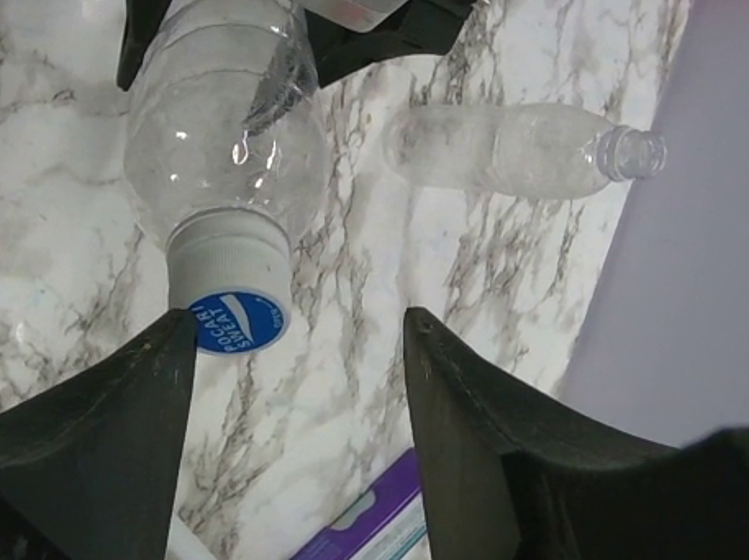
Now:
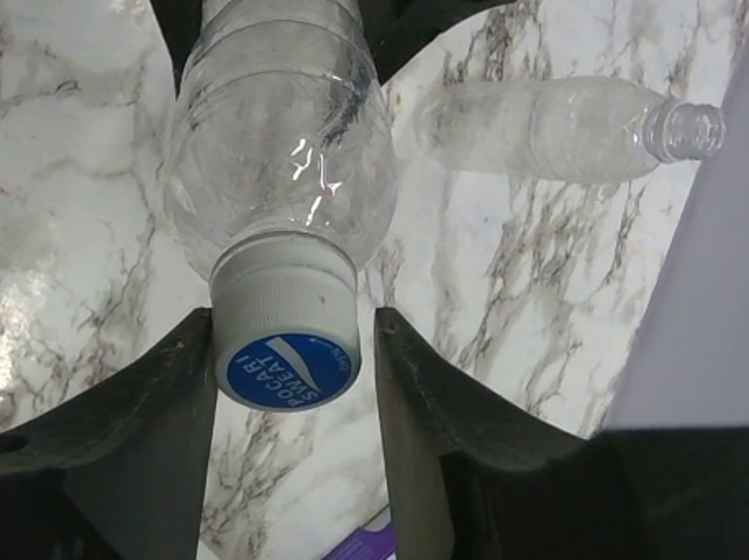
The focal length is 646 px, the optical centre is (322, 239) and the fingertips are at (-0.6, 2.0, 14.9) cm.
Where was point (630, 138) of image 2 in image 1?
[584, 158]
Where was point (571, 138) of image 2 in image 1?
[529, 157]
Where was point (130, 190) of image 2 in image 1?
[120, 198]
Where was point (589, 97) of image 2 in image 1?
[546, 121]
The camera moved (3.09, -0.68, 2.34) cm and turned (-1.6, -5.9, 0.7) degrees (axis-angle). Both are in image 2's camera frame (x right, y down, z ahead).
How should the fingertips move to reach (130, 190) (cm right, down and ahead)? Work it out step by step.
Same point in image 1: (120, 198)
Lens distortion: small
With the camera's turn undone = (120, 198) rotated by (1.6, 5.9, -0.7) degrees = (190, 183)
Parallax in x = 190 - 130 = 60 px
Pixels from centre = 190 - 322 = -132 px
Depth = (focal length * move right - pixels from centre * move ahead) / parallax = (646 * 3.09 - (-132) * 2.34) / 60 = (1996.14 - (-308.88)) / 60 = 2305.02 / 60 = 38.4 cm
Right of the camera = (x - centre x) * depth / focal length = (130 - 322) * 38.4 / 646 = -11.4 cm
Down from the camera = (y - centre y) * depth / focal length = (190 - 239) * 38.4 / 646 = -2.9 cm
Offset = (right, down, depth) - fingertips = (-11.4, -2.9, 38.4) - (-0.6, 2.0, 14.9) = (-10.8, -4.9, 23.5) cm
Between the fingers? no
